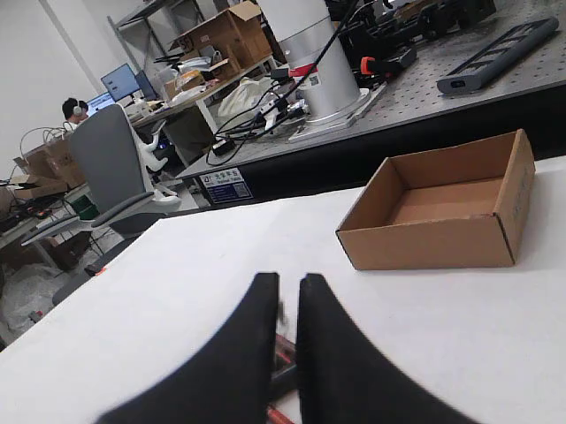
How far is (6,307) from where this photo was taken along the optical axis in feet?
6.891

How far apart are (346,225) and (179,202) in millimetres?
1141

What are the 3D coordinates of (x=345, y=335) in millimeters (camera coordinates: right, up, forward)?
(12, -30, 91)

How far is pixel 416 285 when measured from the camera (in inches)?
14.99

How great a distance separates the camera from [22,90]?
12.400ft

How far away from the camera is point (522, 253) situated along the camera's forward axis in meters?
0.355

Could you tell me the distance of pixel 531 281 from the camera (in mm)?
327

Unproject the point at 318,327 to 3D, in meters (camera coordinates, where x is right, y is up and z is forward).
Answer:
(0.007, -0.031, 0.098)

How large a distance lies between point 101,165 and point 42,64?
10.197 feet

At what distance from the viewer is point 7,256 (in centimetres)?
217.1

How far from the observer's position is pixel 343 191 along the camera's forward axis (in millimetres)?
619

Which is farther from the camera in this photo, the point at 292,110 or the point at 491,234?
the point at 292,110

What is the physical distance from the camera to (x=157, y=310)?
56.9cm

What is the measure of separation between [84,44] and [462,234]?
15.168 ft

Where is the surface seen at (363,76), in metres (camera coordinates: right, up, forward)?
(0.145, 0.221, 0.832)

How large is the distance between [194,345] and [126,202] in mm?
896

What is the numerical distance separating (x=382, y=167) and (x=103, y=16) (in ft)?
15.475

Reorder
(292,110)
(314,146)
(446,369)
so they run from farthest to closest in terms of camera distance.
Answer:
(292,110) → (314,146) → (446,369)

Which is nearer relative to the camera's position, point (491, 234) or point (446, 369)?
point (446, 369)

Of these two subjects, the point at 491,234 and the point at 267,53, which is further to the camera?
the point at 267,53

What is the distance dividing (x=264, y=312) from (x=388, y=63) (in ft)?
2.581

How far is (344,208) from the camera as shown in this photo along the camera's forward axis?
573mm

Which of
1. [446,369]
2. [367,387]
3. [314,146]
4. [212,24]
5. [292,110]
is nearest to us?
[367,387]
